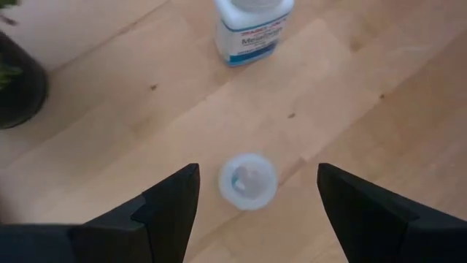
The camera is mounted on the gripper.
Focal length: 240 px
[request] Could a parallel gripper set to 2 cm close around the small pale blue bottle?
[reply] nope
